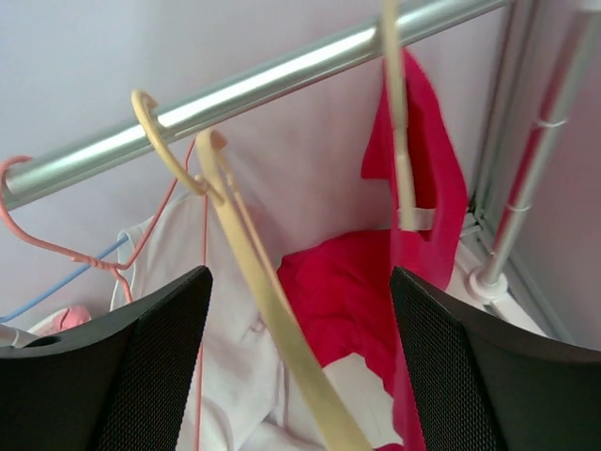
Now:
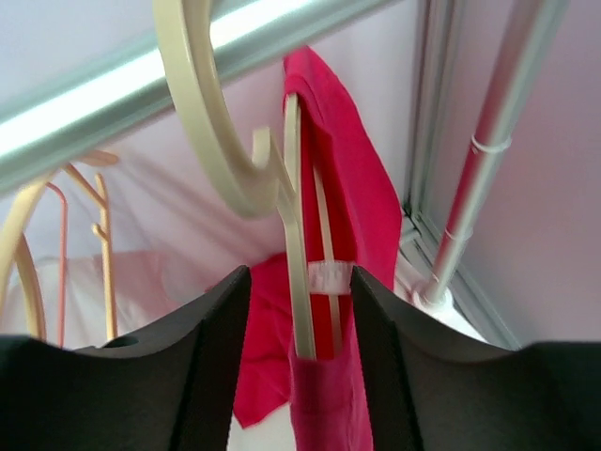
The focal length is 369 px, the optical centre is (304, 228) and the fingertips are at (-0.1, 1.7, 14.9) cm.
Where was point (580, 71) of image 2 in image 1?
out of view
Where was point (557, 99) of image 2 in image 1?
out of view
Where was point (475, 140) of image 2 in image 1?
[538, 119]
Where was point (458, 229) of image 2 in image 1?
[519, 201]
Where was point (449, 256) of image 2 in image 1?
[508, 230]
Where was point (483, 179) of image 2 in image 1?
[542, 154]
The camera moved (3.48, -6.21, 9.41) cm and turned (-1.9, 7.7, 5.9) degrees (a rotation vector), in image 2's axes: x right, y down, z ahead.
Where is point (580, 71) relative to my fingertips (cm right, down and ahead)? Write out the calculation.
Same point in image 1: out of view, so can't triangulate
Estimated depth ≈ 25.6 cm
Right of the camera ≈ 19.4 cm
Down from the camera ≈ -11.0 cm
From the fingertips = (right, down, depth) - fingertips = (19.4, -11.0, 25.6) - (-0.1, 1.7, 14.9) = (19.5, -12.7, 10.7) cm
Would the fingertips close on that exact spot? no
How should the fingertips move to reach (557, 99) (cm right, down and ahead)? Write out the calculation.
Same point in image 1: out of view, so can't triangulate
Estimated depth ≈ 28.4 cm
Right of the camera ≈ 19.8 cm
Down from the camera ≈ -10.1 cm
From the fingertips = (right, down, depth) - fingertips = (19.8, -10.1, 28.4) - (-0.1, 1.7, 14.9) = (19.9, -11.8, 13.5) cm
Would the fingertips close on that exact spot? no
